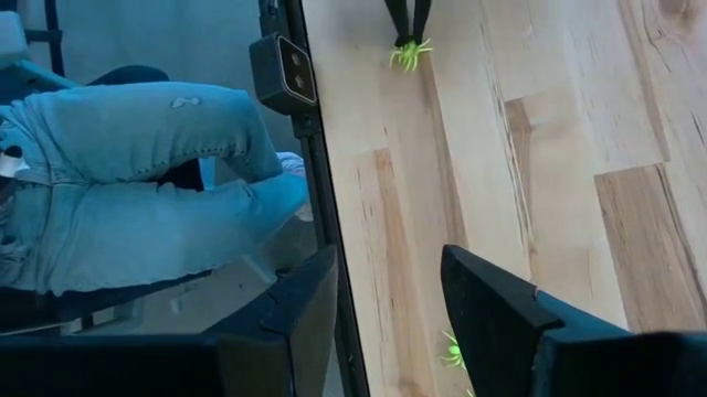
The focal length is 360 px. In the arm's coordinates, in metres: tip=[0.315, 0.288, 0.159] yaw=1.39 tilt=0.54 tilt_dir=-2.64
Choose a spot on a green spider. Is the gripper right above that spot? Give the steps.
Green spider: at (411, 50)
Where the gripper would land: (456, 234)
Offset right in the picture: about -0.031 m
Offset up in the picture: about 0.142 m
Picture right, in the arm's axes = (cos(yaw), sin(yaw)) = (cos(1.39), sin(1.39)) = (0.180, 0.984)
Picture up, in the arm's axes = (-sin(yaw), cos(yaw)) = (-0.984, 0.180)
Move = offset right * picture right + offset up * picture up = -0.031 * (0.180, 0.984) + 0.142 * (-0.984, 0.180) = (-0.145, -0.005) m
Target = tip + move = (0.315, 0.288) + (-0.145, -0.005) = (0.170, 0.283) m
Distance to move = sqrt((-0.145)^2 + (-0.005)^2) = 0.145 m
Lined up (within 0.02 m)? 0.145 >= 0.02, so no
